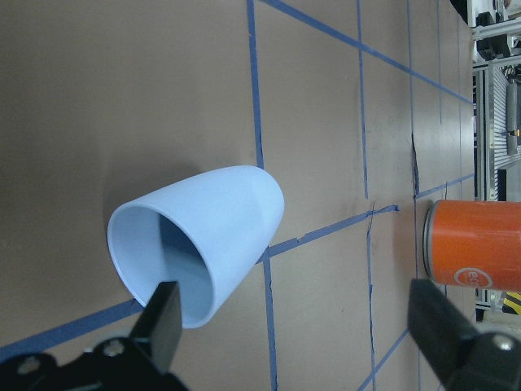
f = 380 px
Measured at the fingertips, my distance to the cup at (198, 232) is 59 mm.
